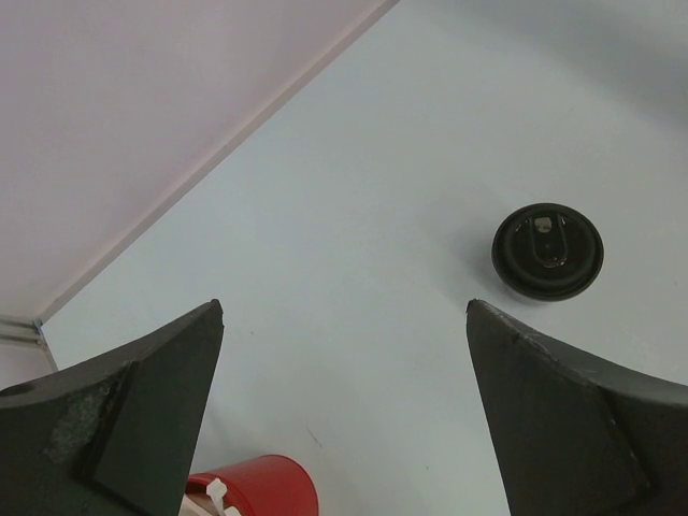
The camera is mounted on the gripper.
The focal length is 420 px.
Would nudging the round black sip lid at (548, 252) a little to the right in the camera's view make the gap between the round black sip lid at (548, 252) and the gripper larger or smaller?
larger

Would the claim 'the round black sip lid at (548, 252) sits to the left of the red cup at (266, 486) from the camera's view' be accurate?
no

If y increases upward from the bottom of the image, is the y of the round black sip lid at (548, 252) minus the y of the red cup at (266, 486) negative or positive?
positive

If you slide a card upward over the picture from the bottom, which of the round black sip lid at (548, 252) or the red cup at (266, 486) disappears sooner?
the red cup

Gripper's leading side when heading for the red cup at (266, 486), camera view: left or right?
left

